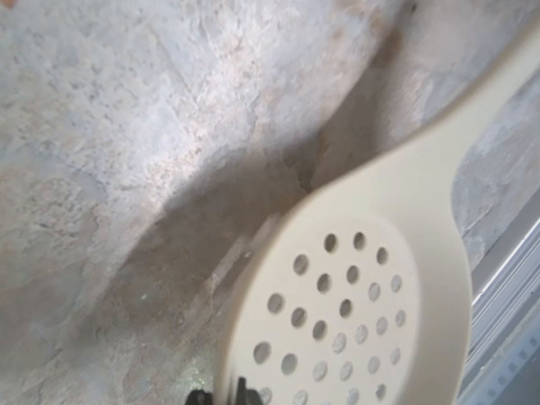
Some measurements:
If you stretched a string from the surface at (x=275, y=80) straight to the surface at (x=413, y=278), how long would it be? 3.4 in
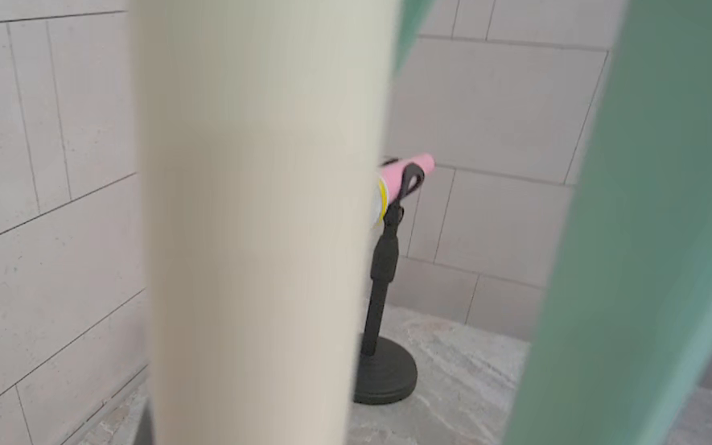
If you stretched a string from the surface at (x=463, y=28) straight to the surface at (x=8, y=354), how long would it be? 22.6 in
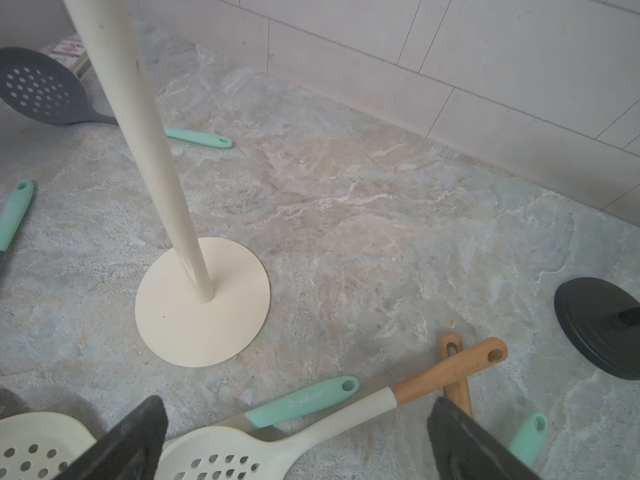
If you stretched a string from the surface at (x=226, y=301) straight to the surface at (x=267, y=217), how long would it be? 4.7 in
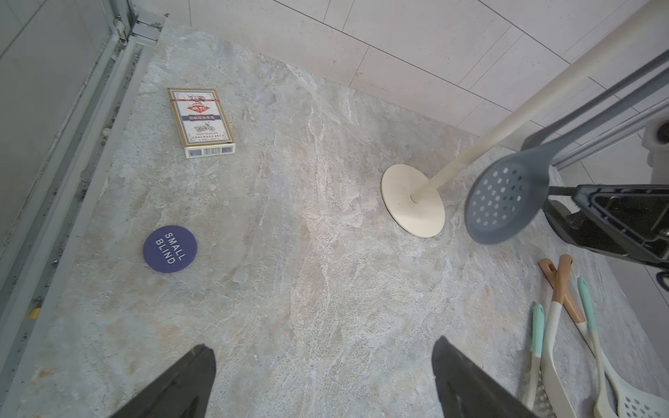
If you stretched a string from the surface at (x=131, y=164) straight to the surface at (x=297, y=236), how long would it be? 8.0 in
